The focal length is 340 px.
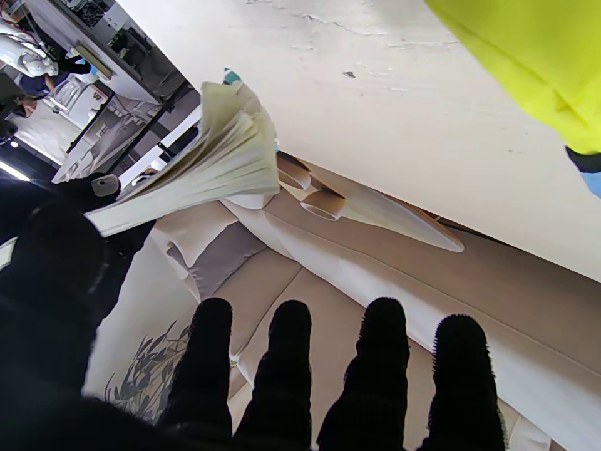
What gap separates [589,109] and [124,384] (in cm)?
82.9

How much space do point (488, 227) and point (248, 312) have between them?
42.9 cm

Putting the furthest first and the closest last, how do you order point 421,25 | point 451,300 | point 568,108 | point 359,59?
point 451,300
point 359,59
point 421,25
point 568,108

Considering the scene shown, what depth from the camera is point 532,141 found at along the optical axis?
279 mm

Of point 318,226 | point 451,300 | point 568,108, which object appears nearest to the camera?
point 568,108

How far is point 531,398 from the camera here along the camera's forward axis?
36.2 centimetres

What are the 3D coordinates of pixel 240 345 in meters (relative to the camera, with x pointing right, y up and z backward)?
(-0.110, -0.216, -0.606)

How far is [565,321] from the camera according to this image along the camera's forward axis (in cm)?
38.8

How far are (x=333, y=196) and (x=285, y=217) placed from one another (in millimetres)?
111

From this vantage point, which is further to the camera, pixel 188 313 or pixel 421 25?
pixel 188 313

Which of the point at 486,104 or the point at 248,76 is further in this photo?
the point at 248,76

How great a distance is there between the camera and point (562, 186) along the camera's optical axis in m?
0.297

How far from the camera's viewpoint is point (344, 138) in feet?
1.656

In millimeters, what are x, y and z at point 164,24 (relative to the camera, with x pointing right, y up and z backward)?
(-255, 374, -629)

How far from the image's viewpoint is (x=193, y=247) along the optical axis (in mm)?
861

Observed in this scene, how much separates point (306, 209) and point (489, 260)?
13.91 inches

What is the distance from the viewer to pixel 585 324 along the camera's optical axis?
378 mm

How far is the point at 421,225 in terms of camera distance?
534 mm

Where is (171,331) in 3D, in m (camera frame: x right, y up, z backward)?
(-0.283, -0.231, -0.729)

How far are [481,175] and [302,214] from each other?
1.303 feet

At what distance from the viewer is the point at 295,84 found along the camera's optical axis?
1.542 feet

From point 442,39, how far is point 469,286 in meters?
0.315

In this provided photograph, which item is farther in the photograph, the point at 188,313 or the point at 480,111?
the point at 188,313
